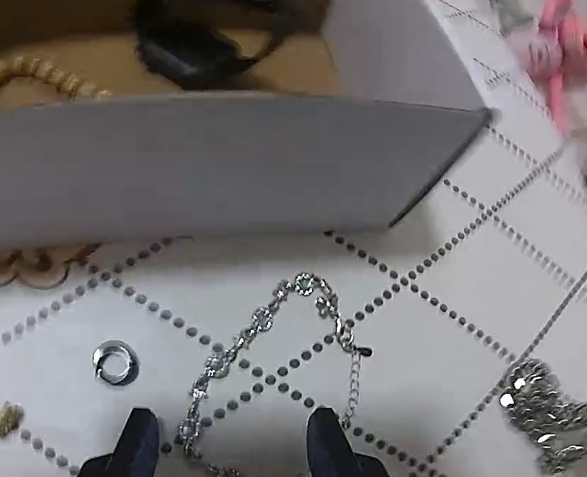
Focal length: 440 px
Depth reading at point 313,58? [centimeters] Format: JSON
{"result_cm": 19.8}
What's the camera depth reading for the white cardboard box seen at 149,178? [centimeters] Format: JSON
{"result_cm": 10.9}
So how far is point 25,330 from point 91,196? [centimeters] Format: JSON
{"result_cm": 5.1}
